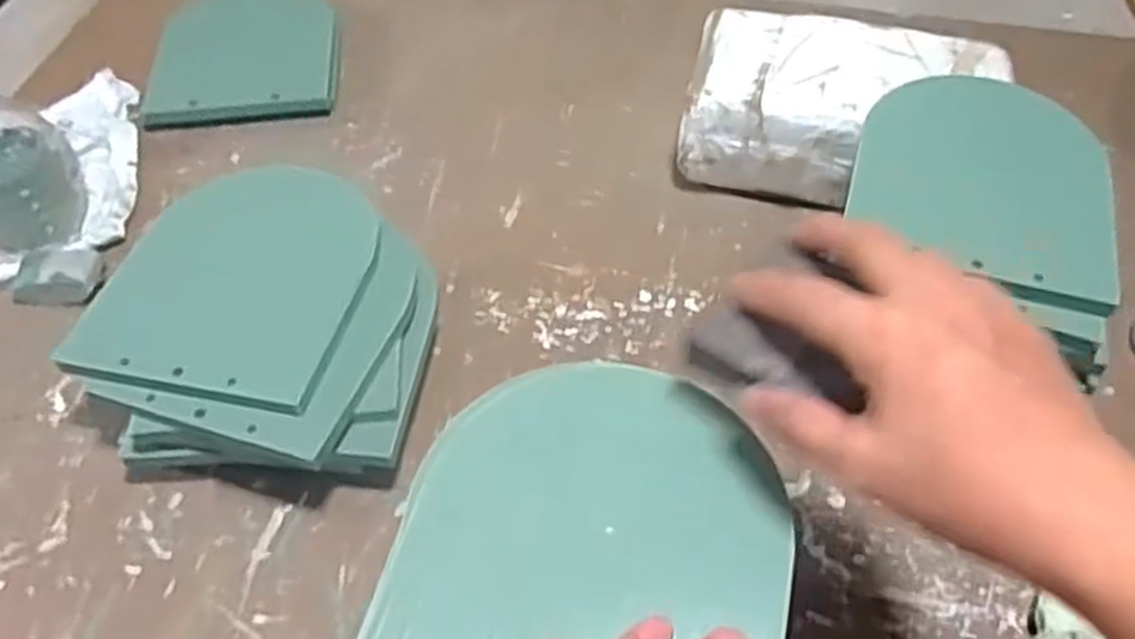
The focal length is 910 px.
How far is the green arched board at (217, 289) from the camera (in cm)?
55.0
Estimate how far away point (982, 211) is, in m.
0.531
